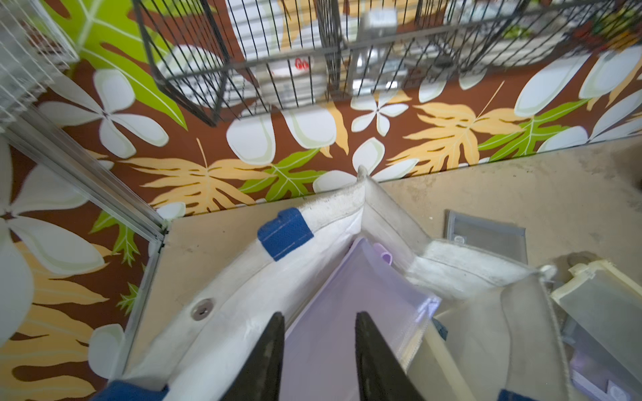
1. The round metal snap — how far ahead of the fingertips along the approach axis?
45 mm
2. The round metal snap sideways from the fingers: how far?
82 mm left
